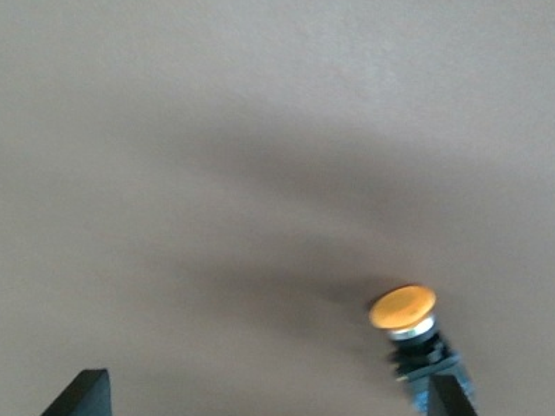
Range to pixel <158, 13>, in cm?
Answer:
31.8 cm or so.
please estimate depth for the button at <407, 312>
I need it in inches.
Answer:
Estimated at 12.7 in.
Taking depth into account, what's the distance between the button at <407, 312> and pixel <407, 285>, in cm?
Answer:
It's about 2.0 cm.
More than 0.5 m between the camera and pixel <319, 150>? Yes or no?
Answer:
no
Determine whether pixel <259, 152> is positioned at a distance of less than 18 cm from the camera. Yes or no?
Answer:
no
